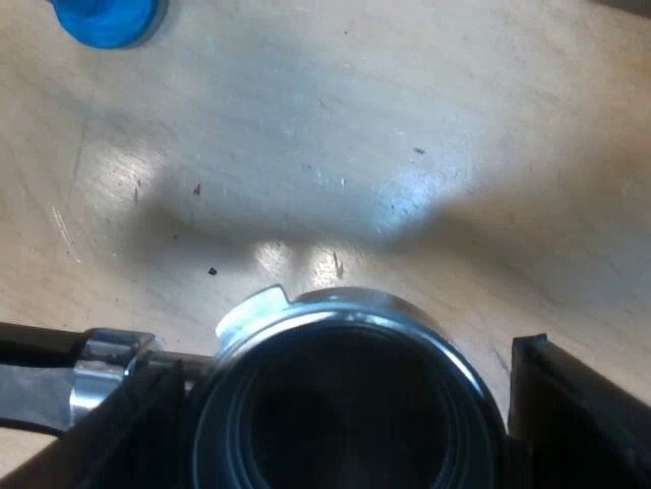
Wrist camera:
point (175, 113) depth estimate ... 10.5 inches
the bench near (305, 132)–point (304, 208) distance ... 1.2 inches
farther from lens, point (348, 359) or the bench near (305, 132) ... the bench near (305, 132)
point (535, 284) depth estimate ... 9.3 inches
point (9, 61) range from camera ... 11.2 inches
